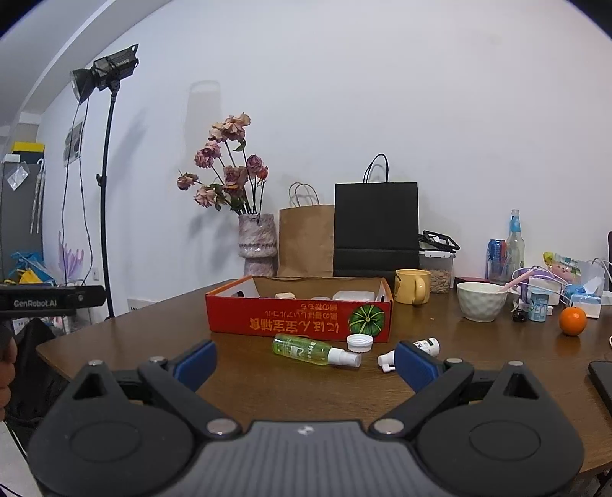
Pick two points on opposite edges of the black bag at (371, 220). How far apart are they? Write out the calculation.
True span ~ 24.7 cm
Endpoints: (334, 219), (418, 222)
Span in the image = sqrt((418 - 334)**2 + (222 - 219)**2) = 84 px
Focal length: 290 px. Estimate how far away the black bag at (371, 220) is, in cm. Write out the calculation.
Depth = focal length * true span / span in the image = 290 * 24.7 / 84 = 85.3 cm
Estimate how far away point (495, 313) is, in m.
0.49
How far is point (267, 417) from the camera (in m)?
0.26
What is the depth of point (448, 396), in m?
0.07
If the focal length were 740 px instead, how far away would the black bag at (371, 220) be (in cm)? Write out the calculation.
Depth = focal length * true span / span in the image = 740 * 24.7 / 84 = 217.6 cm
